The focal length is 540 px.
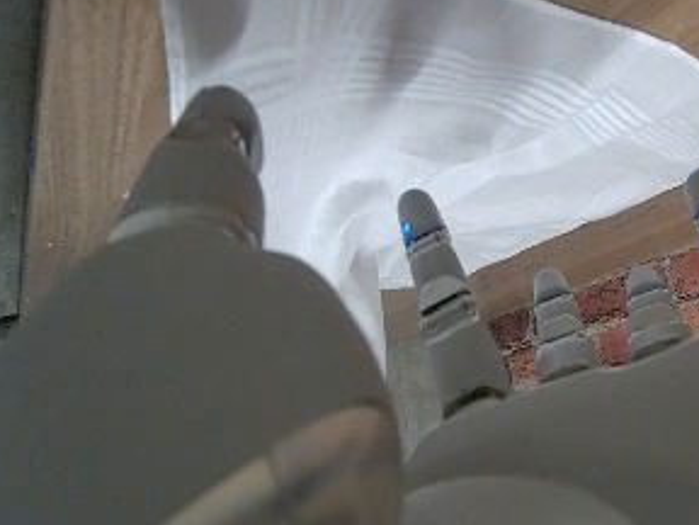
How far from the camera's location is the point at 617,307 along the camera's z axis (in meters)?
0.79

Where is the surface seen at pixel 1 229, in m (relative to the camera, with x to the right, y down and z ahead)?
(-0.453, -0.044, 0.877)

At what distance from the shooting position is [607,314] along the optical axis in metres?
0.80

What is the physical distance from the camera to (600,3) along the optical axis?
18.2 centimetres

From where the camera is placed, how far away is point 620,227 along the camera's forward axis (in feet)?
1.70

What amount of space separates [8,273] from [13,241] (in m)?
0.04

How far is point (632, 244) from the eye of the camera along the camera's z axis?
23.58 inches

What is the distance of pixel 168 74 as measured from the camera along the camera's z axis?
0.20 metres

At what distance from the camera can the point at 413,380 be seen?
1066mm

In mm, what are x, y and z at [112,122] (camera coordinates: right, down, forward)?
(-85, -49, 232)

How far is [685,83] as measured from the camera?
0.774 ft

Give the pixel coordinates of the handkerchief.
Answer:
[423,93]
